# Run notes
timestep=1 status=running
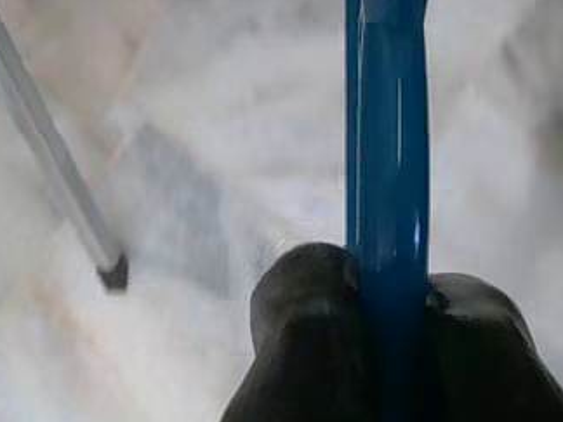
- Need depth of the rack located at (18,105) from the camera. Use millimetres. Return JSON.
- {"estimate_mm": 557}
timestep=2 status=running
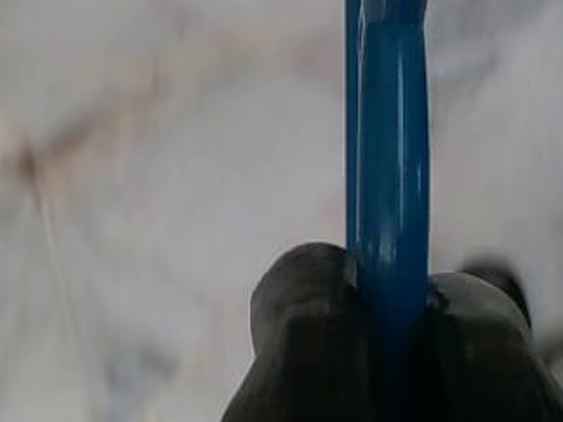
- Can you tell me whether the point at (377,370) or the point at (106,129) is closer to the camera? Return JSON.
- {"estimate": "point at (377,370)"}
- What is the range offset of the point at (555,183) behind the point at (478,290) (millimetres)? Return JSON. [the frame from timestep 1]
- {"estimate_mm": 550}
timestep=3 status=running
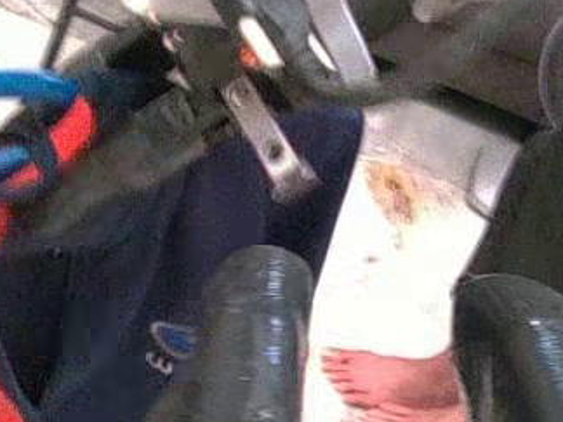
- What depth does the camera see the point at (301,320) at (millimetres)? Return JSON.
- {"estimate_mm": 87}
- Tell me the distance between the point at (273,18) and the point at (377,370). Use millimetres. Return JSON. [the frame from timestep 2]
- {"estimate_mm": 657}
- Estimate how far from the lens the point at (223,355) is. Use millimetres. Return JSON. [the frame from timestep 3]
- {"estimate_mm": 70}
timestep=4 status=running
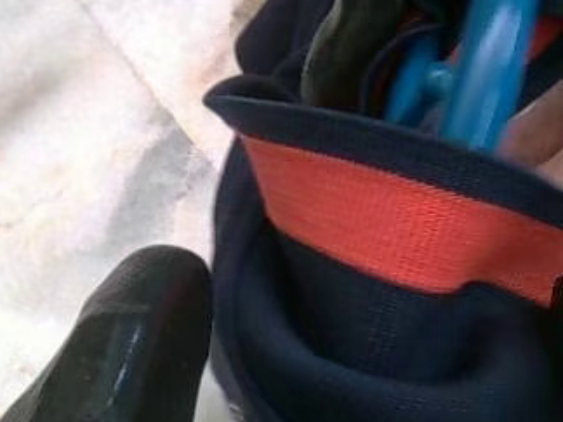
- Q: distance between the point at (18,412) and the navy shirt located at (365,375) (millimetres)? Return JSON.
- {"estimate_mm": 46}
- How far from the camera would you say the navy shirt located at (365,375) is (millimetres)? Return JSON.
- {"estimate_mm": 95}
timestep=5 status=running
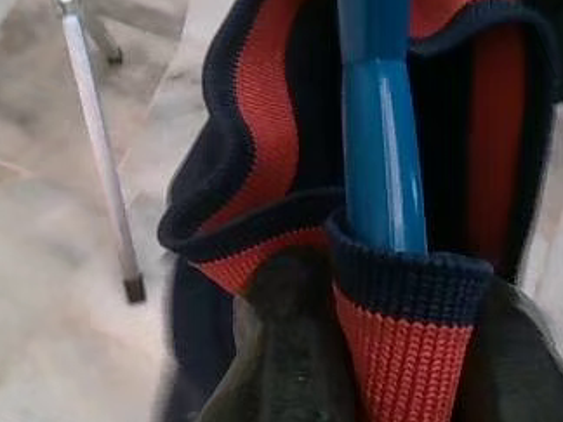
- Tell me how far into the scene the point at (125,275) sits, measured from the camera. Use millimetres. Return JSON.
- {"estimate_mm": 878}
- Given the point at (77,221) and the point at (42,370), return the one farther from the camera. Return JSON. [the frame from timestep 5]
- {"estimate": "point at (77,221)"}
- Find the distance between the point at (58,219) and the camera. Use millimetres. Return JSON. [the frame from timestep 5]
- {"estimate_mm": 964}
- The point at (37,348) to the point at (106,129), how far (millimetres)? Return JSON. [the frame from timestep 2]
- {"estimate_mm": 232}
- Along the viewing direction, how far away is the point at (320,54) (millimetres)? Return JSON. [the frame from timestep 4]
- {"estimate_mm": 120}
